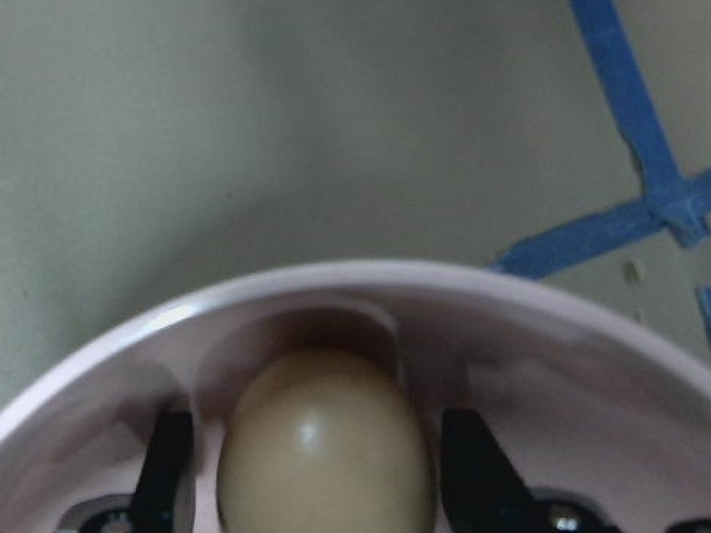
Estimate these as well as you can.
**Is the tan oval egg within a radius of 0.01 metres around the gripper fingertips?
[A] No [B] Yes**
[A]

